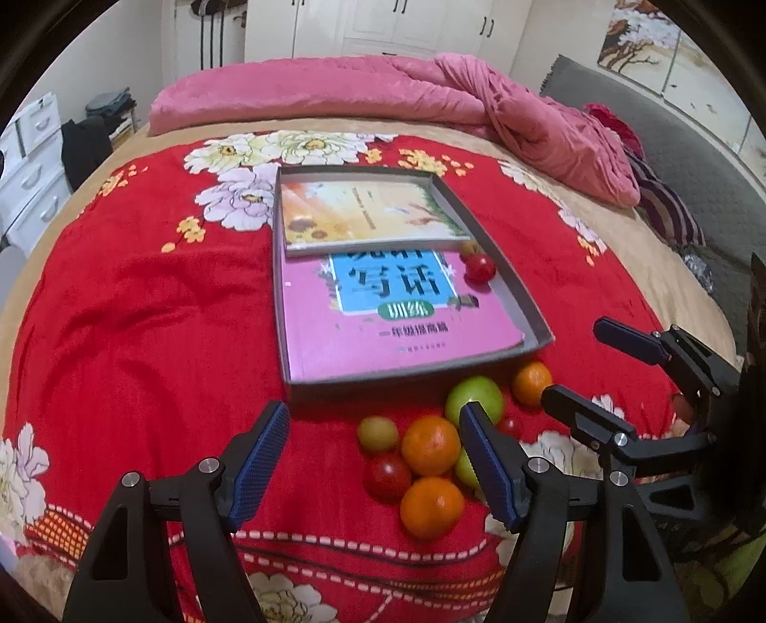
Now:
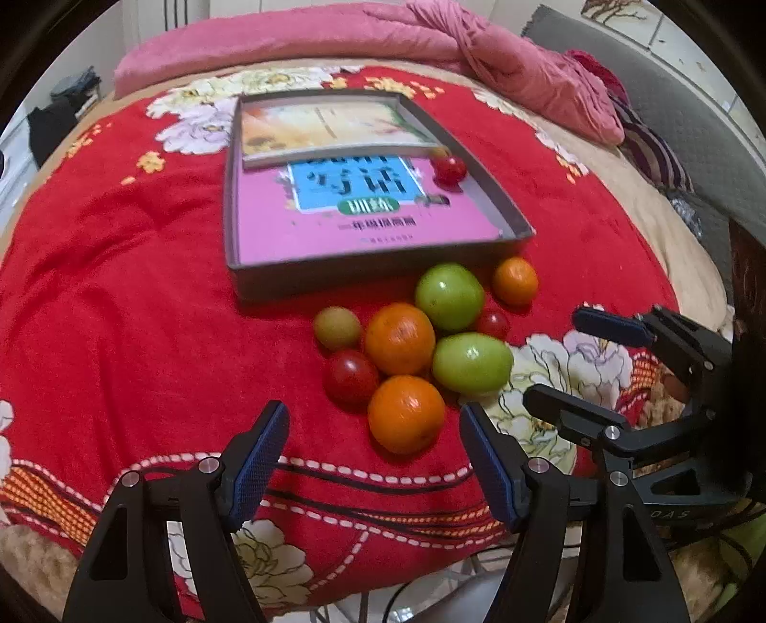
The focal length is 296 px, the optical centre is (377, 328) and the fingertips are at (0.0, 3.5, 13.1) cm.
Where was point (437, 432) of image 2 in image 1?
[456, 520]
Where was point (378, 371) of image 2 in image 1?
[411, 473]
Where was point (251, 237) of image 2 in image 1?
[298, 342]
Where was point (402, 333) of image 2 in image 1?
[434, 443]
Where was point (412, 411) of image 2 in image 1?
[438, 507]
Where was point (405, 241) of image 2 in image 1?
[438, 350]
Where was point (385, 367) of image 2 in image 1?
[417, 469]
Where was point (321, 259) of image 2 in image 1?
[366, 376]
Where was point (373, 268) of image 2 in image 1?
[411, 382]
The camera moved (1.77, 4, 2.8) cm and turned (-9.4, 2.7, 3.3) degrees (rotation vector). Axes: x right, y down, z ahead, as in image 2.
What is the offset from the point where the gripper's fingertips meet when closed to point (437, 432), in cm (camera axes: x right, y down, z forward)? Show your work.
Same point in image 1: (456, 520)
Lens distortion: too large to triangulate
Depth by eye ≈ 15.0 cm
Right of the camera ≈ 3.3 cm
Down from the camera ≈ 5.6 cm
From the fingertips = (right, down, depth) − fingertips = (3.3, 5.6, 15.0) − (0.0, 3.5, 13.1) = (3.3, 2.1, 1.9) cm
Between the fingers? no
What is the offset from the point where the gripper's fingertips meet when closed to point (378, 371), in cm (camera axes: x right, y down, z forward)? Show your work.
Same point in image 1: (411, 473)
Lens distortion: too large to triangulate
Depth by eye ≈ 16.3 cm
Right of the camera = (x − centre x) × depth / focal length = (378 − 377) × 16.3 / 296 = 0.1 cm
Down from the camera = (y − centre y) × depth / focal length = (371 − 328) × 16.3 / 296 = 2.4 cm
From the fingertips = (right, down, depth) − fingertips = (0.1, 2.4, 16.3) − (0.0, 3.5, 13.1) = (0.1, -1.1, 3.2) cm
Between the fingers? no
